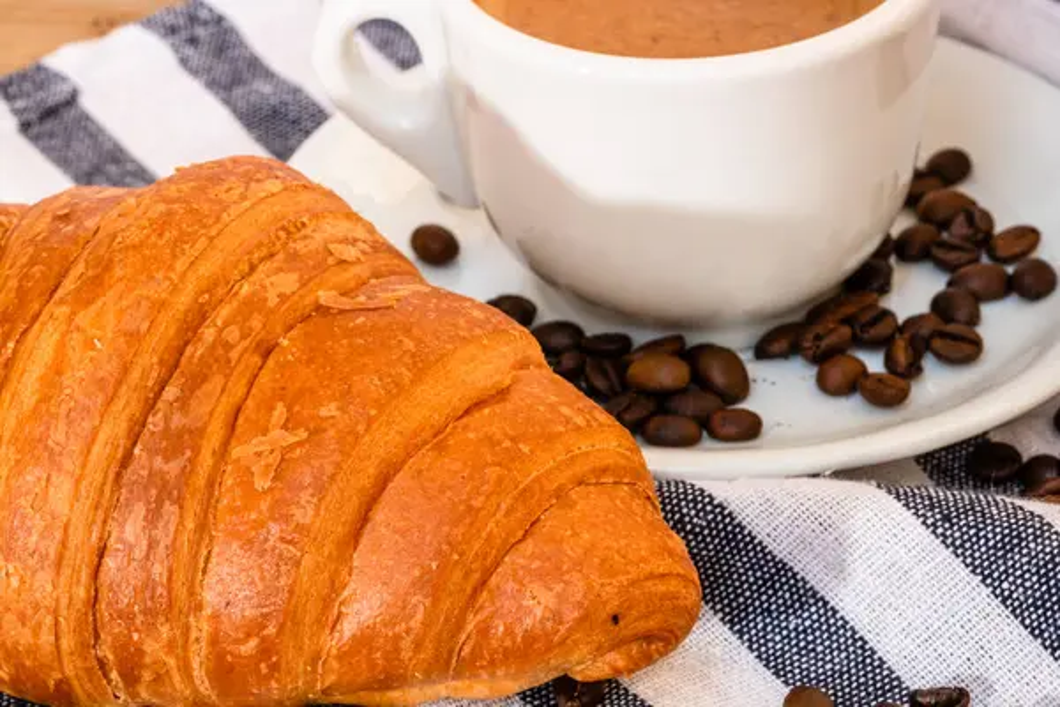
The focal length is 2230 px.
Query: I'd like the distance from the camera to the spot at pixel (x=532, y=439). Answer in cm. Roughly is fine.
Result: 33
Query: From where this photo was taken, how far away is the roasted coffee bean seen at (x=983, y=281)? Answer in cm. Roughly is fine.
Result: 41
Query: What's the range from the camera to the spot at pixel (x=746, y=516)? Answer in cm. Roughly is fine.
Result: 36
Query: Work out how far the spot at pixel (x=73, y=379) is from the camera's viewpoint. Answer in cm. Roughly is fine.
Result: 33
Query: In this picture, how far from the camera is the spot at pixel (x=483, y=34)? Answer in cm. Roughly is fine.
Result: 38
